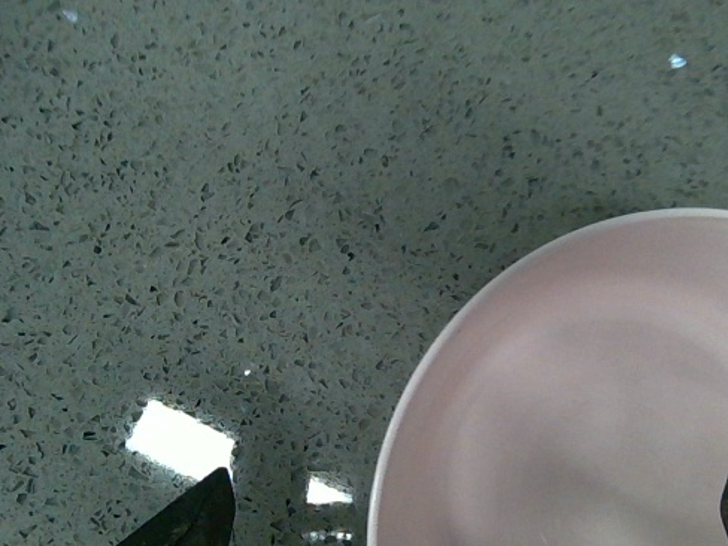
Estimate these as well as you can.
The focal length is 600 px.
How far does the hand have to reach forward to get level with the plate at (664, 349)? 0.053 m
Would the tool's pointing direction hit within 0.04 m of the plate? no
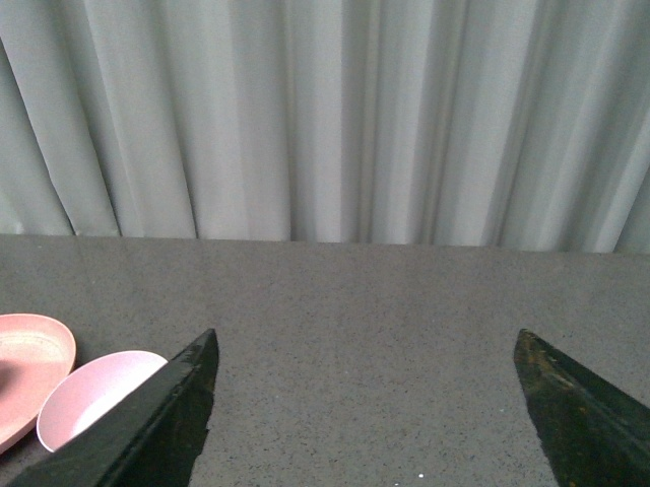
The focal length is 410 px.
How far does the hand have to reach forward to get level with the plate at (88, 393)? 0.211 m
